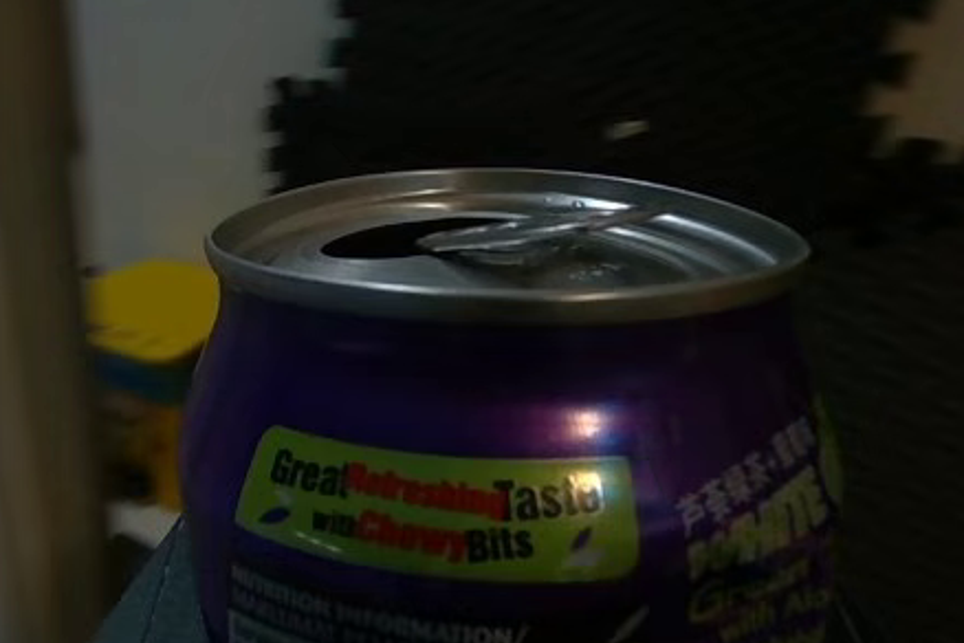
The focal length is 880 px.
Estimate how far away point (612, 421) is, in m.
0.058
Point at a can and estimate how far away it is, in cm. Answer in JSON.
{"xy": [513, 476], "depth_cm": 5.6}
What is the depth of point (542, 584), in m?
0.055
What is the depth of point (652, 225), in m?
0.079
